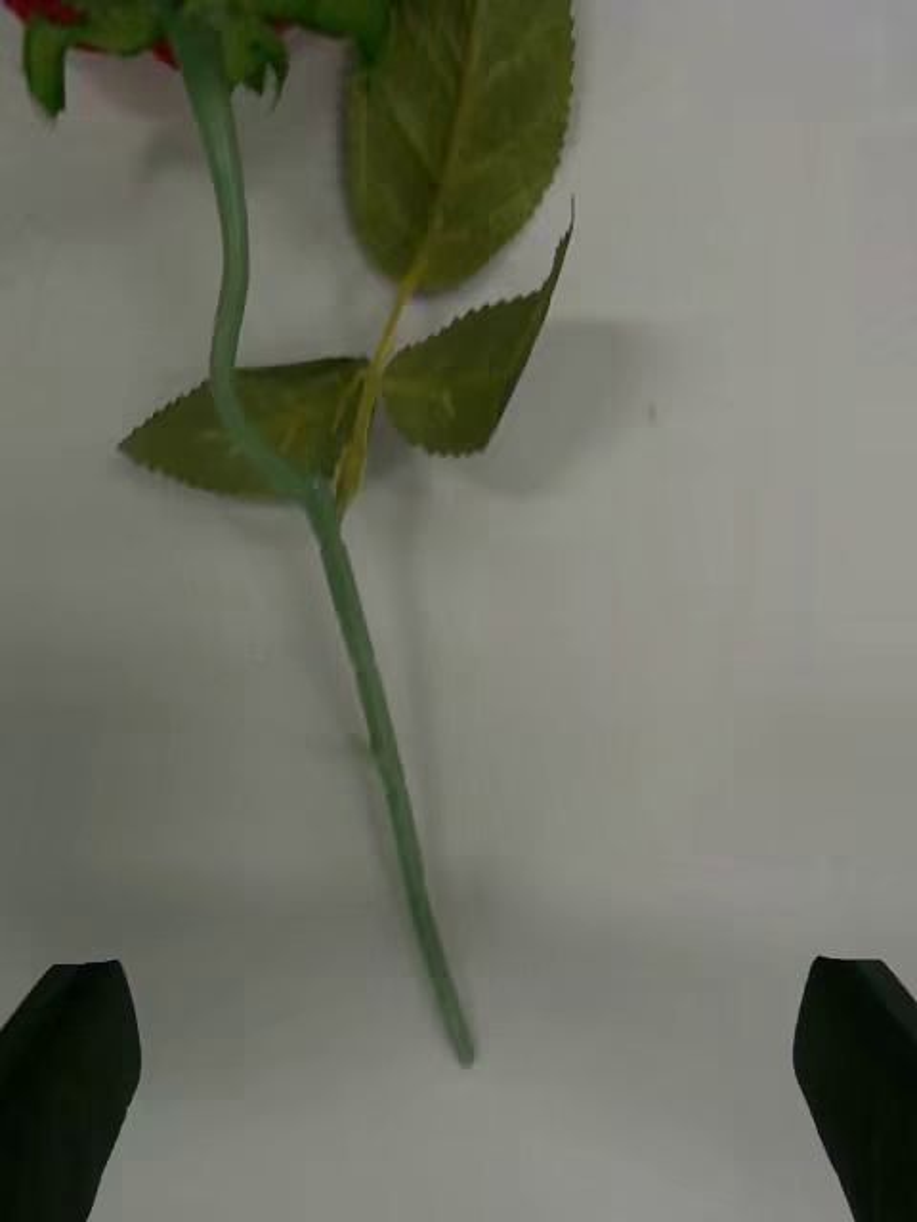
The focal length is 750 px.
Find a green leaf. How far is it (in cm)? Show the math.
Location: (457, 134)
Endpoints: (348, 145), (562, 145)
Size in the image = 562 - 348 = 214 px
Real size: about 4.2 cm
Depth = focal length * real size / size in the image = 750 * 4.2 / 214 = 14.7 cm
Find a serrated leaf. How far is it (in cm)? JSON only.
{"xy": [459, 388], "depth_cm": 14.6}
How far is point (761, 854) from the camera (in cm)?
18.4
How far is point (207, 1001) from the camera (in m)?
0.219
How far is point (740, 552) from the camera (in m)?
0.164
